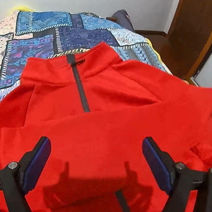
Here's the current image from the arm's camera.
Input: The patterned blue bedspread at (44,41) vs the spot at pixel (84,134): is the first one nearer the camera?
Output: No
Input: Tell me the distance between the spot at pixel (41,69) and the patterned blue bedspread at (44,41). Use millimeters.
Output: Roughly 272 millimeters
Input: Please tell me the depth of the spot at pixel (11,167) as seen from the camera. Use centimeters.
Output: Roughly 6.2 centimeters
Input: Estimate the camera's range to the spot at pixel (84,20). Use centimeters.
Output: Roughly 51.5 centimeters
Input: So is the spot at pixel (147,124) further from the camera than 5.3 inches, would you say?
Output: Yes
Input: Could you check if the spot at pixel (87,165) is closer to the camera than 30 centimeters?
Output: Yes
